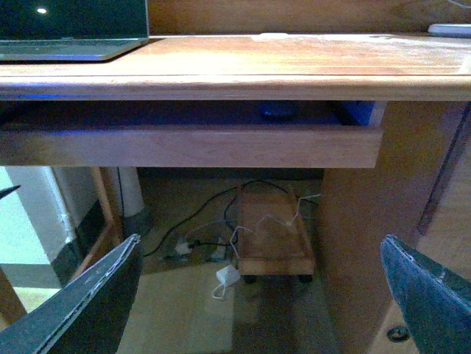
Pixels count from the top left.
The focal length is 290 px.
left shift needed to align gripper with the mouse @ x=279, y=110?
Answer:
No
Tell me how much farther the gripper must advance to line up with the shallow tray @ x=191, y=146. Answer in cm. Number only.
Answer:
24
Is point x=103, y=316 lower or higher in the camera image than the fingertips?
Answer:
Lower
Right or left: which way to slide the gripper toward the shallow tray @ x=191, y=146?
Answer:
left
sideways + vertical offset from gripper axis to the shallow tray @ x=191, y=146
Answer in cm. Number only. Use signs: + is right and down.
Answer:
(-6, 7)
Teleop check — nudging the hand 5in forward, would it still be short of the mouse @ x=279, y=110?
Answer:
Yes
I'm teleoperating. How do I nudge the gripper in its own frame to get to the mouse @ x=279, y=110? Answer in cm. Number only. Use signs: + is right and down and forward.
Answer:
(4, 3, 27)
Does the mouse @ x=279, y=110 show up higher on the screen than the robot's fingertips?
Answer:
Yes
